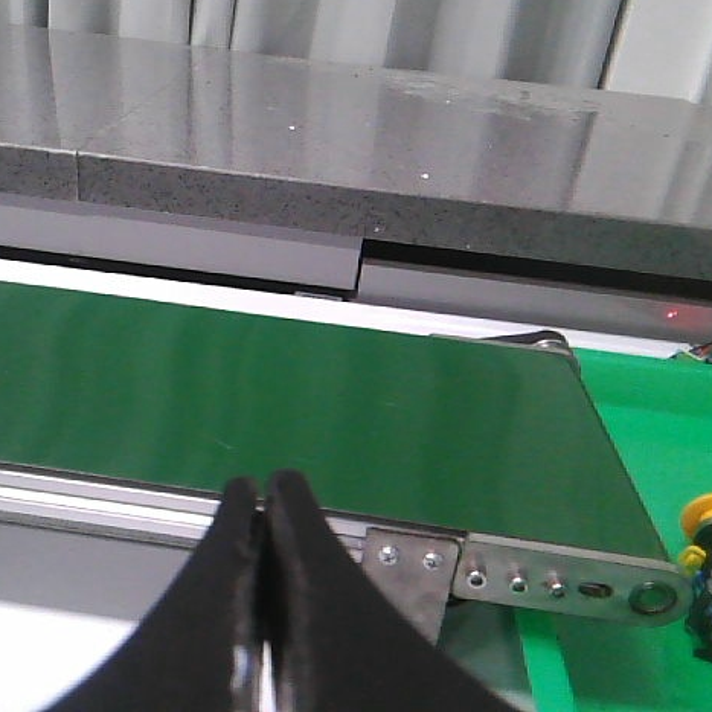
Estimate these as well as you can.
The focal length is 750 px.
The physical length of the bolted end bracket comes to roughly 0.08 meters.
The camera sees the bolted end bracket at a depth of 0.27 meters.
